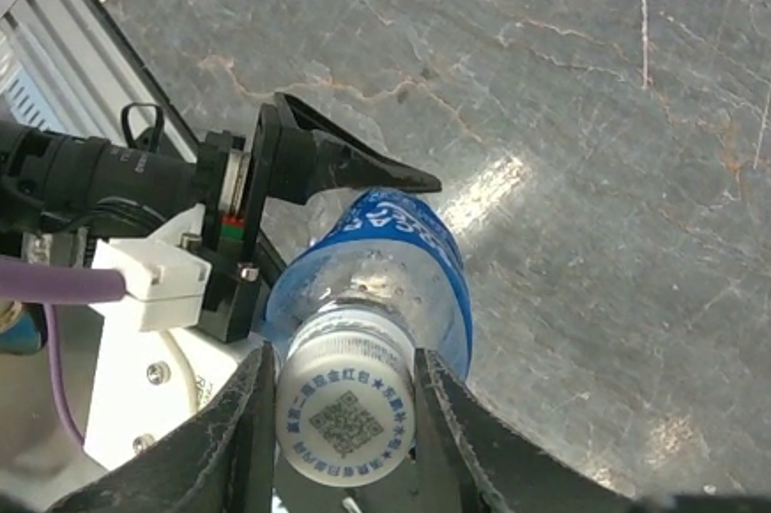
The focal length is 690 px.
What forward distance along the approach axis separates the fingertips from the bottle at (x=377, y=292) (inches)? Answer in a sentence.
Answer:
Only counting the approach direction, the bottle at (x=377, y=292) is forward of the fingertip plane by 0.7 in.
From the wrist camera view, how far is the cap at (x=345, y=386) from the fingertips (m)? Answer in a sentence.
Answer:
The distance from the fingertips to the cap at (x=345, y=386) is 0.015 m.
